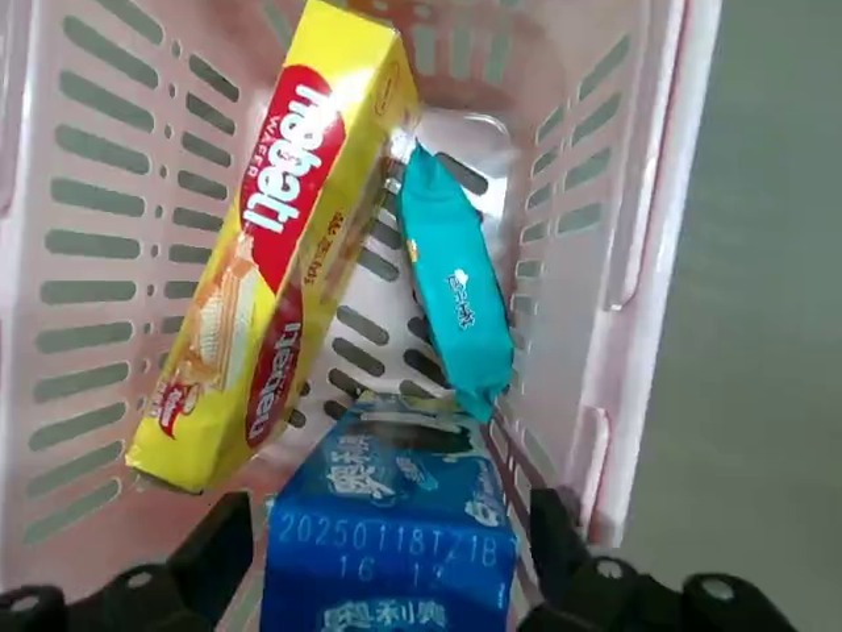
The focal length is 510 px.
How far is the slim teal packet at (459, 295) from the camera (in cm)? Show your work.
True size ≈ 13.3 cm
Edges: (418, 145), (492, 411)
Size in pixels = √((492 − 418)² + (411 − 145)²) = 276 px
Depth = focal length × true size / size in pixels = 510 × 13.3 / 276 = 24.6 cm
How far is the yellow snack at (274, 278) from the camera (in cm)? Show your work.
True size ≈ 19.5 cm
Edges: (190, 490), (376, 24)
Size in pixels = √((376 − 190)² + (490 − 24)²) = 502 px
Depth = focal length × true size / size in pixels = 510 × 19.5 / 502 = 19.8 cm
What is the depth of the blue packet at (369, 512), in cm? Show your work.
True size ≈ 5.8 cm
Edges: (271, 512), (504, 512)
Size in pixels = 504 − 271 = 233 px
Depth = focal length × true size / size in pixels = 510 × 5.8 / 233 = 12.7 cm
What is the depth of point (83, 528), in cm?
19.6
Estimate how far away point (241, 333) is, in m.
0.197
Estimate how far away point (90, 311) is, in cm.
18.6
